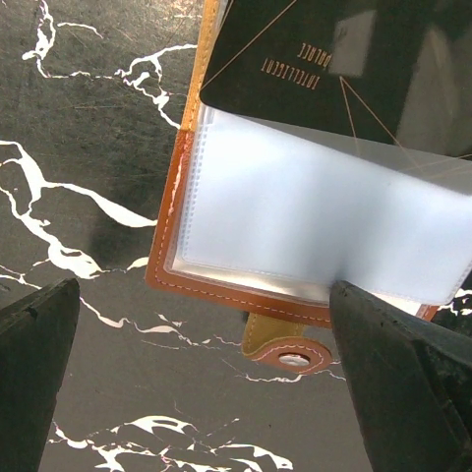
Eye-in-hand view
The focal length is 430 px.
### Sweeping the snap-tab strap at (275, 344) away from the dark card at (443, 78) means moving it which way in the image, right or left?
[A] left
[B] right
[A] left

### To avoid crossing, the arm entering from the image's right edge should take which object, the dark card at (443, 78) or the snap-tab strap at (275, 344)?
[A] the dark card
[B] the snap-tab strap
[A] the dark card

